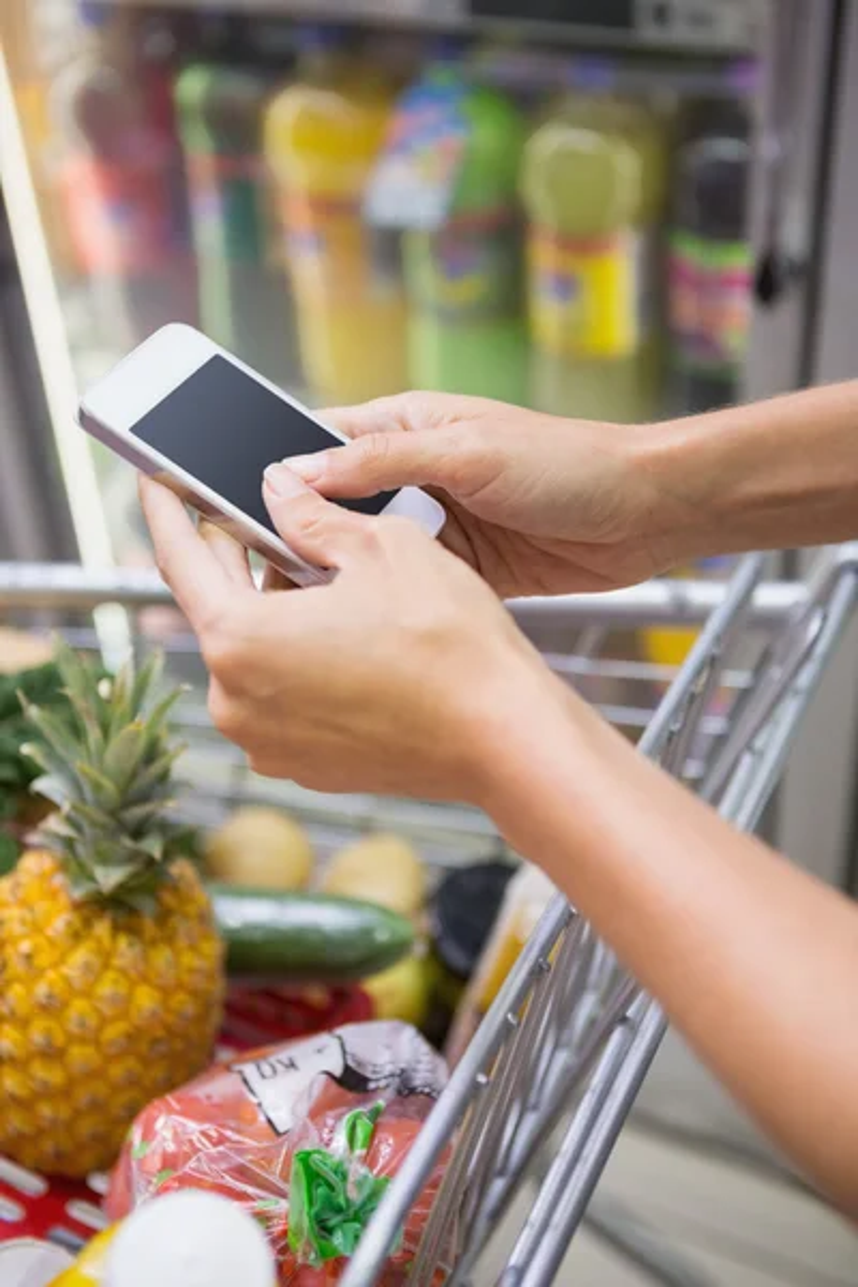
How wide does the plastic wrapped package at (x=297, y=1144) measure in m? 0.167
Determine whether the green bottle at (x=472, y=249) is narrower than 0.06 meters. No
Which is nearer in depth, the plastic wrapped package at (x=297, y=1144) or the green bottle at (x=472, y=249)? plastic wrapped package
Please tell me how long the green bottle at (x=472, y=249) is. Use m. 0.291
